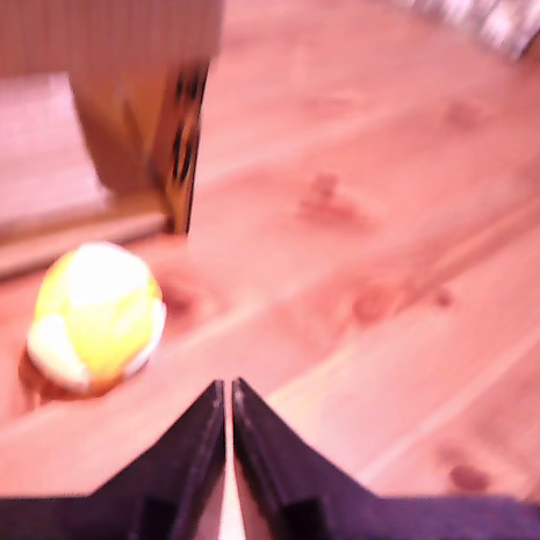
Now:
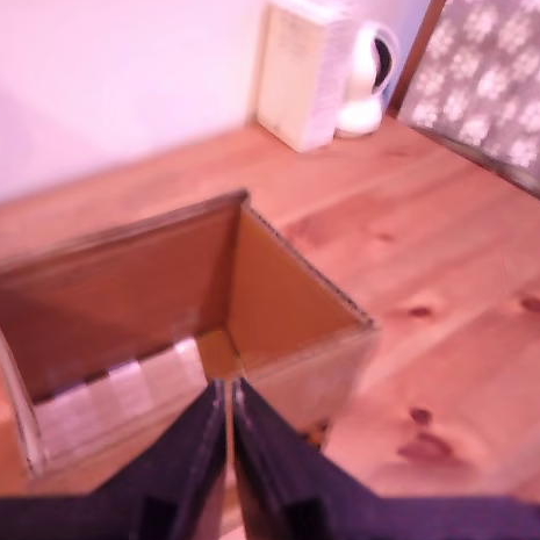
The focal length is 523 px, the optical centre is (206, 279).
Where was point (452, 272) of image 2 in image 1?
[385, 82]
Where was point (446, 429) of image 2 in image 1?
[359, 196]
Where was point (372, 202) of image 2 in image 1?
[309, 24]
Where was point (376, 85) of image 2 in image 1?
out of view
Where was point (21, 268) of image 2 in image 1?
out of view
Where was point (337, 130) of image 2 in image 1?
out of view
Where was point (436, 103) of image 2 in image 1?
out of view
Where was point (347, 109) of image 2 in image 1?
out of view
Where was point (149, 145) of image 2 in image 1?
out of view
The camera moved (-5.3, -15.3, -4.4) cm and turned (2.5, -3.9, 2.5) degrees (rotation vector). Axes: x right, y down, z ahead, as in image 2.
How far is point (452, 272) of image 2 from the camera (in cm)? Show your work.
Match in image 1: (385, 82)
Lens distortion: small
Without the rotation = (385, 82) rotated by (-2.5, 3.9, -2.5) degrees = (414, 95)
Parallax in y = 95 - 272 = -177 px
Pixels from centre = 95 - 279 = -184 px
Depth = (focal length * move down - pixels from centre * move ahead) / parallax = (523 * (-15.3) - (-184) * (-4.4)) / (-177) = (-8001.9 - 809.6) / (-177) = -8811.5 / (-177) = 49.8 cm
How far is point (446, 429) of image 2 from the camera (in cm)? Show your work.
Match in image 1: (359, 196)
Lens distortion: small
Without the rotation = (359, 196) rotated by (-2.5, 3.9, -2.5) degrees = (394, 210)
Parallax in y = 210 - 429 = -219 px
Pixels from centre = 210 - 279 = -69 px
Depth = (focal length * move down - pixels from centre * move ahead) / parallax = (523 * (-15.3) - (-69) * (-4.4)) / (-219) = (-8001.9 - 303.6) / (-219) = -8305.5 / (-219) = 37.9 cm
